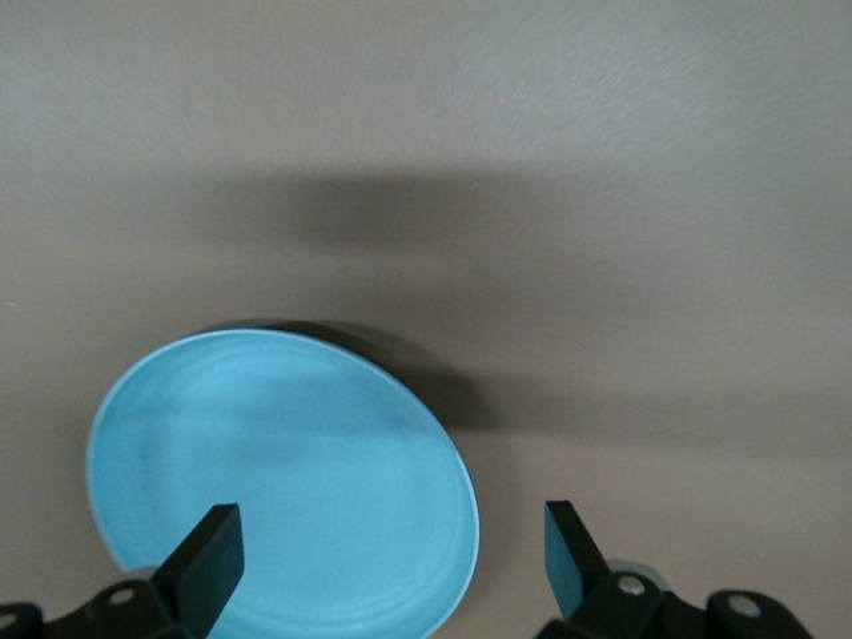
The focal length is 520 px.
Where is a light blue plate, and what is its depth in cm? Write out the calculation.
Pixel: (273, 422)
Endpoints: (88, 484), (470, 484)
Size in pixels = 470 − 88 = 382 px
Actual size ≈ 20.0 cm
Distance from the camera = focal length × actual size ÷ size in pixels = 520 × 20.0 ÷ 382 = 27.2 cm
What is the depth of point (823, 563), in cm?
24.6
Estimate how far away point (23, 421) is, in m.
0.284
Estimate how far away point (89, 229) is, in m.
0.242
